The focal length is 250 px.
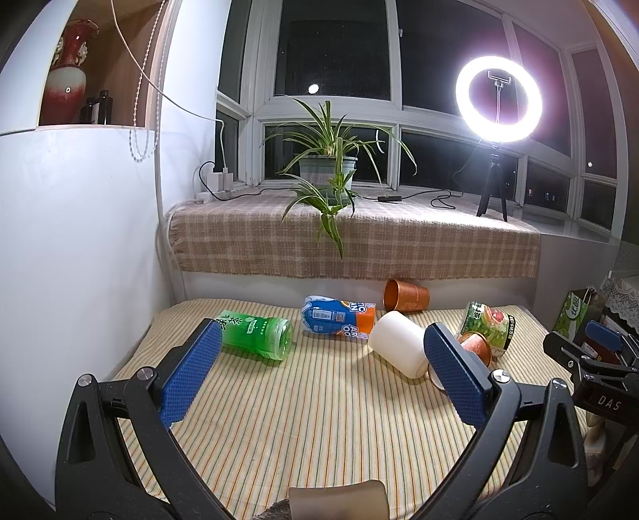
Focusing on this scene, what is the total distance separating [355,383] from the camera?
315 mm

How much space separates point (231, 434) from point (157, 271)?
403 mm

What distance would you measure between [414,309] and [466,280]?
0.160m

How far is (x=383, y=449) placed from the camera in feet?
0.688

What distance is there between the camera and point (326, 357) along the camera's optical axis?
36.7 cm

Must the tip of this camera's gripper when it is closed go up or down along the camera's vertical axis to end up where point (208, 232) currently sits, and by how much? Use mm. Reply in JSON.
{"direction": "up", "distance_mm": 79}

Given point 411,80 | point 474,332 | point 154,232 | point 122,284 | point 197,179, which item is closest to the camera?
point 474,332

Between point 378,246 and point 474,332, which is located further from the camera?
point 378,246

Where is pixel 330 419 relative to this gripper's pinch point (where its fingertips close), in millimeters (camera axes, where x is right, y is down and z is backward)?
(12, 171, -126)

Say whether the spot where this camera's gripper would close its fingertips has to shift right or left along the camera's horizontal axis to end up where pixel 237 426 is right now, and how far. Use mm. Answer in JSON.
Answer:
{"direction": "left", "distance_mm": 100}

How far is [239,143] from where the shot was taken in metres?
1.060

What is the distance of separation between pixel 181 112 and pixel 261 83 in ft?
2.321

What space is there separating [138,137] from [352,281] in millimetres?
546

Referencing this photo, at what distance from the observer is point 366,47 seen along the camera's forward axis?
932 mm

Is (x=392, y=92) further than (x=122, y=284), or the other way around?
(x=392, y=92)

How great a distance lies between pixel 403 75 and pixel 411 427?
138.8 cm

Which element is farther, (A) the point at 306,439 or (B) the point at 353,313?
(B) the point at 353,313

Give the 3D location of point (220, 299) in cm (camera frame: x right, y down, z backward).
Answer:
(-22.2, 10.3, -50.8)

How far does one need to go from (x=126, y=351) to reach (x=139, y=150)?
40.0 cm

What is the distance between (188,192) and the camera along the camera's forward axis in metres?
0.576

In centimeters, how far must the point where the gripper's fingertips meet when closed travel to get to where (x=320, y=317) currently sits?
27.3

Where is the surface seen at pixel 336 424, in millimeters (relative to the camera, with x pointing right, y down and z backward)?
(20, 208, -247)

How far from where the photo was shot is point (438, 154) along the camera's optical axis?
1.134 meters

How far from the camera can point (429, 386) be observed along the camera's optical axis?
0.979 feet

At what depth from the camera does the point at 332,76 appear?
1005mm

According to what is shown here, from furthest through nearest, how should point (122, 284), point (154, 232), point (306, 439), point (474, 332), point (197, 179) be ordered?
point (197, 179) > point (154, 232) > point (122, 284) > point (474, 332) > point (306, 439)

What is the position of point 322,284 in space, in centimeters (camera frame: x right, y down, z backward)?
(0.5, 6.4, -51.6)
